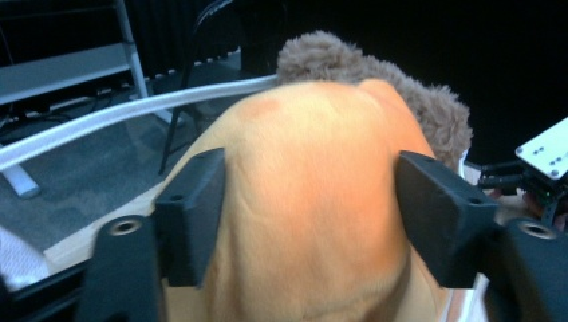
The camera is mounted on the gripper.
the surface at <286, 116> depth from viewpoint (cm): 10
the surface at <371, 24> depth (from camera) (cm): 132
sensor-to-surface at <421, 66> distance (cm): 126
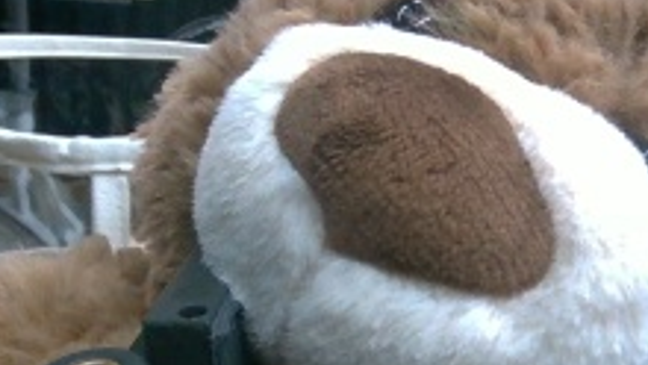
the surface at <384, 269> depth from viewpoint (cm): 8
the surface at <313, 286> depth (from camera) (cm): 8
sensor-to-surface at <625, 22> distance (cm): 9
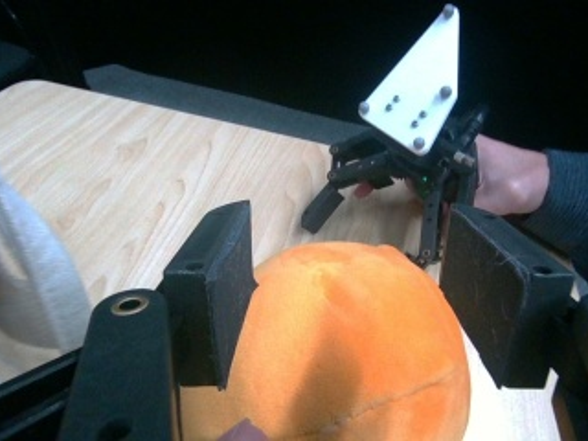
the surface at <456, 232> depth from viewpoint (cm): 10
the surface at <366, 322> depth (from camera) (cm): 15
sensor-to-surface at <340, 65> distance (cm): 124
